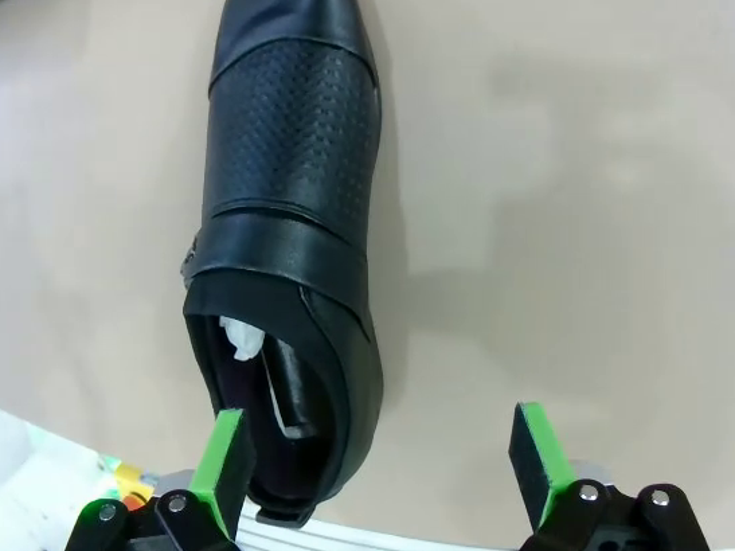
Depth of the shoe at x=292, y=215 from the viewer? The image puts the shoe at x=292, y=215 at a depth of 17.9cm.
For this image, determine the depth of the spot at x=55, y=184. The spot at x=55, y=184 is at a depth of 29.4cm.
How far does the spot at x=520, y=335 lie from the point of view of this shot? The distance from the camera to the spot at x=520, y=335 comes out to 24.6cm.
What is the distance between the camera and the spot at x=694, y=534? The camera sees the spot at x=694, y=534 at a depth of 7.4cm.
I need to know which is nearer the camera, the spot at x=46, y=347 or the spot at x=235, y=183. Comparing the spot at x=46, y=347 with the spot at x=235, y=183, the nearer to the camera is the spot at x=235, y=183.
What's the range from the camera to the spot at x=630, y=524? The distance from the camera to the spot at x=630, y=524 comes out to 8.5cm.
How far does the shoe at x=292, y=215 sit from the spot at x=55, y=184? A straight line from the spot at x=55, y=184 to the shoe at x=292, y=215 would be 22.9cm long.
